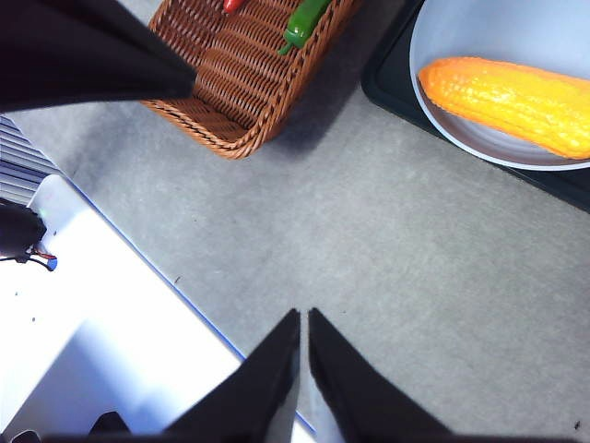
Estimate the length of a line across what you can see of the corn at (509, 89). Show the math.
Actual size ≈ 4.3 cm
Edge pixels: (500, 130), (516, 65)
Apparent size = sqrt((516 - 500)^2 + (130 - 65)^2) = 67 px
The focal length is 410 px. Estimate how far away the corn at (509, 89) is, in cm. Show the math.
Distance = focal length * actual size / apparent size = 410 * 4.3 / 67 = 26.3 cm
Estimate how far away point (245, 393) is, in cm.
7.6
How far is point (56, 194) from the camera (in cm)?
52.8
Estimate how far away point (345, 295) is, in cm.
34.4
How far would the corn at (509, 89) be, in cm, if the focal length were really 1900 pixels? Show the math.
Distance = focal length * actual size / apparent size = 1900 * 4.3 / 67 = 121.9 cm
